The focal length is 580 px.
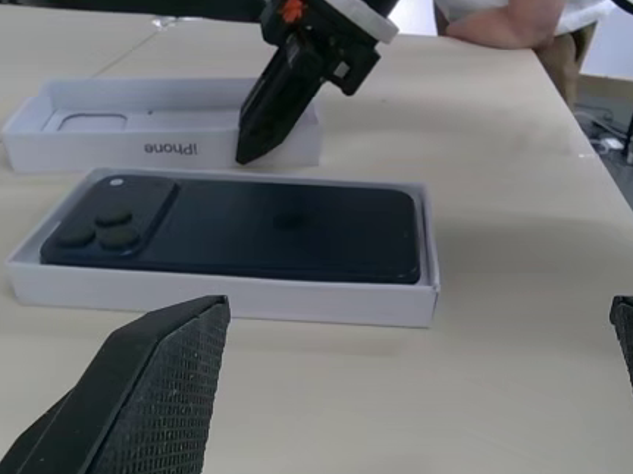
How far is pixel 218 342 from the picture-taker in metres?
0.100

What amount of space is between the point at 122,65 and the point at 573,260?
43.7 cm

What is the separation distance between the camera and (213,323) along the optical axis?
3.83 inches

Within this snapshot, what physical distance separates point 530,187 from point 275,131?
163mm

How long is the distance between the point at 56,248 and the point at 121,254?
0.090 feet

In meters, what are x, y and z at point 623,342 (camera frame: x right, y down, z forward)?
(0.053, 0.018, 0.095)

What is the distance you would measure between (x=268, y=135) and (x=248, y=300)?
0.124 metres

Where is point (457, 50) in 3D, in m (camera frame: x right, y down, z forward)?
(0.161, -0.213, 0.658)

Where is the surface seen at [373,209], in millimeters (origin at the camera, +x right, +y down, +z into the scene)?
(27, -13, 268)

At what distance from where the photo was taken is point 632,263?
28.6 centimetres

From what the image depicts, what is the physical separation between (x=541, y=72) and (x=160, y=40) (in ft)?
1.286

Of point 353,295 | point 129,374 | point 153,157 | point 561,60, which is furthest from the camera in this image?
point 561,60

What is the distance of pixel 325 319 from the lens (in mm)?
241

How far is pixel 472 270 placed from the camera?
0.281 metres

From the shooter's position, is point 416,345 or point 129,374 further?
point 416,345

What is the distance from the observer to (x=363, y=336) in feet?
0.787

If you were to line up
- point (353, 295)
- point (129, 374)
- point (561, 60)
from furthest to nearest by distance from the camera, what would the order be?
point (561, 60), point (353, 295), point (129, 374)

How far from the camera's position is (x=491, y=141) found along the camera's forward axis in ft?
1.371

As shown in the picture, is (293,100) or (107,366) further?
(293,100)

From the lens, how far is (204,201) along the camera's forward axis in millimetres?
271

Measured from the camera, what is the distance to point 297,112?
32.0 centimetres

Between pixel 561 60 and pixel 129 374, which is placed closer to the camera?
pixel 129 374

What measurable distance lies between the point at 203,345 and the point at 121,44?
57.8 centimetres
